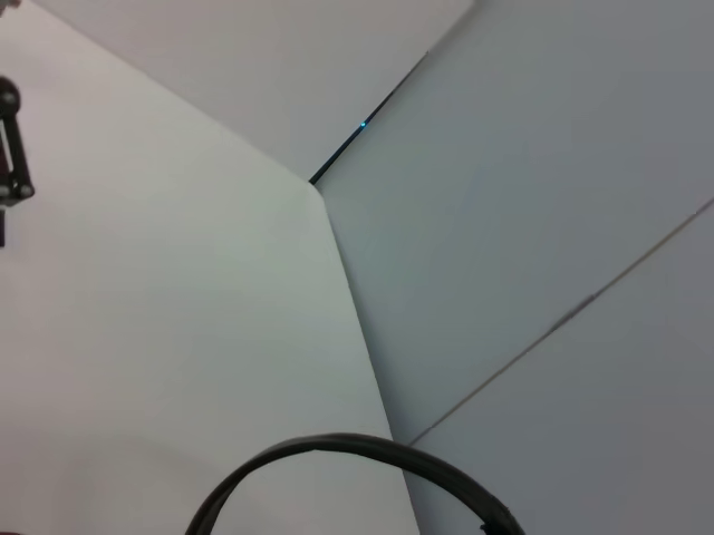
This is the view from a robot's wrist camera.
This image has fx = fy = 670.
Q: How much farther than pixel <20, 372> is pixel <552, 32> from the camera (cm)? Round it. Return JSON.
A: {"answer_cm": 30}
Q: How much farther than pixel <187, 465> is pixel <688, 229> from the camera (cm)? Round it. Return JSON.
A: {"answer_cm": 8}
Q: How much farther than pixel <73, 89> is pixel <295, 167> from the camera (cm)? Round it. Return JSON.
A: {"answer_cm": 25}
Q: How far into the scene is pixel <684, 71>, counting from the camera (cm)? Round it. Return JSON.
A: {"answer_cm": 52}
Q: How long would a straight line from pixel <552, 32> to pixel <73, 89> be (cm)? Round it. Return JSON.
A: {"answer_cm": 44}
